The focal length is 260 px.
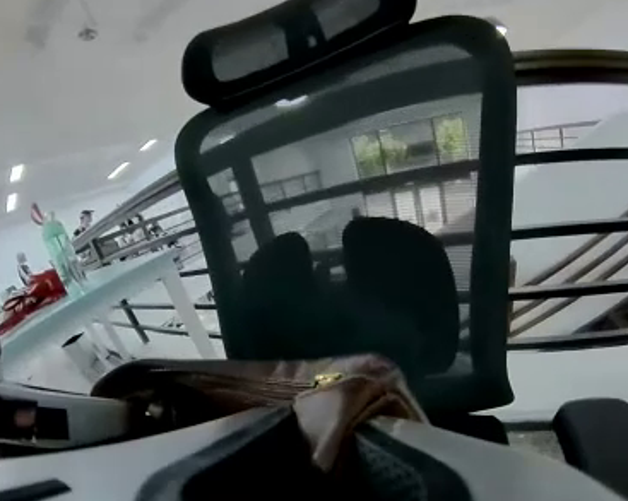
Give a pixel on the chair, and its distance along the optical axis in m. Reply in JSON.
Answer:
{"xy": [348, 176], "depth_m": 0.326}

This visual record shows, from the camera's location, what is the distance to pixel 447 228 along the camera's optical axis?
11.10 inches

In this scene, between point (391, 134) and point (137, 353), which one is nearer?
point (391, 134)

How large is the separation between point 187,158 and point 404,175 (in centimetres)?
35.7

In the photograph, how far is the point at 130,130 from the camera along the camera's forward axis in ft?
11.57

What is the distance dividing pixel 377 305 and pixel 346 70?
1.018 ft

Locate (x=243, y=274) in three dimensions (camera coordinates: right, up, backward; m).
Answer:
(-0.112, -0.037, -0.399)

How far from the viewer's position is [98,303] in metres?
0.59

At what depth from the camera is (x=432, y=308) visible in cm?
29.6

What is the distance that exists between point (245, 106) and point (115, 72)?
4.01 metres

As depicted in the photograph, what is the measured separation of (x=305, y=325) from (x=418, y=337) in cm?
16.1

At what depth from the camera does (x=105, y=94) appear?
8.864ft

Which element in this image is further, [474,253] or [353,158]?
[353,158]

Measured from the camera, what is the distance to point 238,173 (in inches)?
15.25

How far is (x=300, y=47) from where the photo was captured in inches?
12.99

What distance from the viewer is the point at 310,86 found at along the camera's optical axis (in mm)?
330

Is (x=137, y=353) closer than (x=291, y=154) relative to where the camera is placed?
No

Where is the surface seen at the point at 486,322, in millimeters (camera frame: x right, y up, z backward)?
(206, -80, -265)
